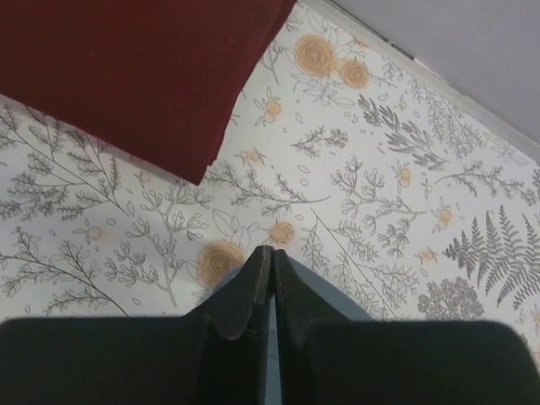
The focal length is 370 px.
Range to pixel <394, 115>?
It's 13.6 in away.
Range to pixel <390, 75>?
It's 13.8 in away.
Range to pixel <538, 344>?
It's 14.2 in away.
Range to pixel <347, 389>?
It's 1.1 in away.
Range to pixel <283, 194>?
It's 12.1 in away.
